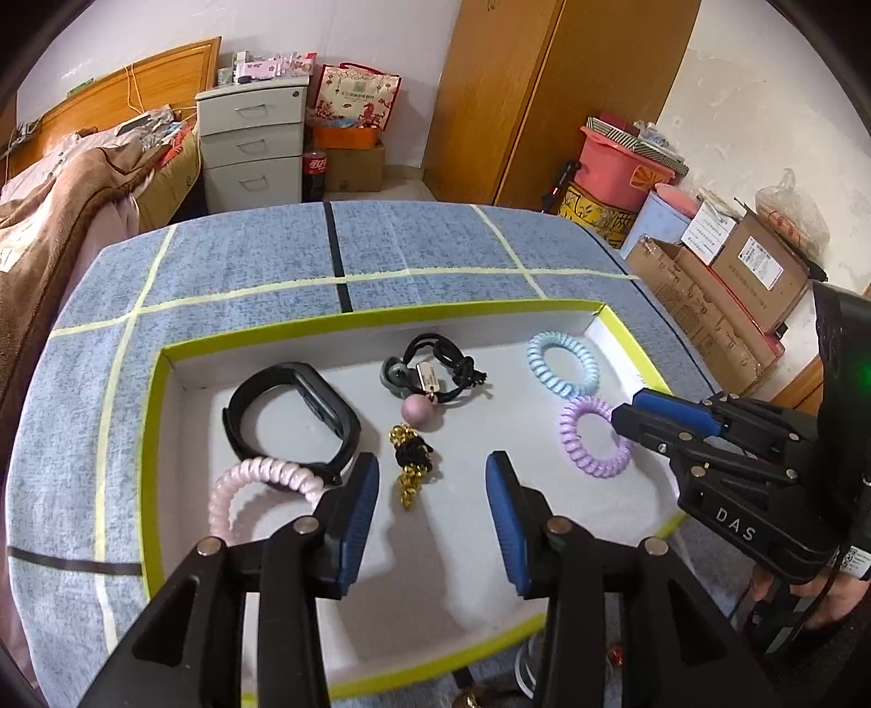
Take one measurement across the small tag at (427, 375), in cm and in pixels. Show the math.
Real size ≈ 1.7 cm
Edge pixels: (424, 361), (432, 393)
Size in the image = √((432 − 424)² + (393 − 361)²) = 33 px
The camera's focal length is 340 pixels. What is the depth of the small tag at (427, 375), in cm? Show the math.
Depth = focal length × real size ÷ size in the image = 340 × 1.7 ÷ 33 = 17.5 cm
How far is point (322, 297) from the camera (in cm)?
20.5
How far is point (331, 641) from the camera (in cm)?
9.5
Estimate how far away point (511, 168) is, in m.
0.879
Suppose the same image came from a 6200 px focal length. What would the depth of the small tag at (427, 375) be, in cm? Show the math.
Depth = focal length × real size ÷ size in the image = 6200 × 1.7 ÷ 33 = 319.4 cm
